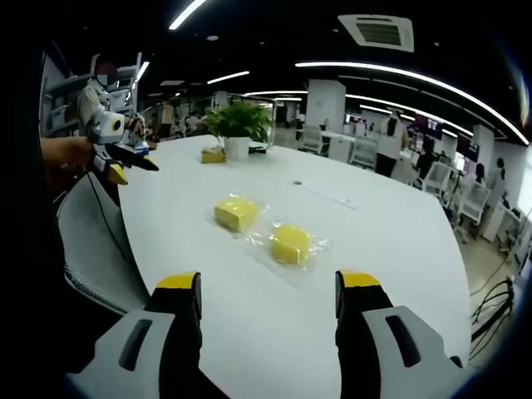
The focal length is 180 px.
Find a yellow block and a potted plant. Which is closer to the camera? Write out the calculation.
Yellow block: pixel (291, 245), depth ≈ 30.9 cm
Potted plant: pixel (241, 122), depth ≈ 83.8 cm
Depths: 30.9 < 83.8
Closer: yellow block
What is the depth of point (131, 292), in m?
0.20
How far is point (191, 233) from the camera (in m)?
0.37
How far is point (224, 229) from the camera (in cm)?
39.9
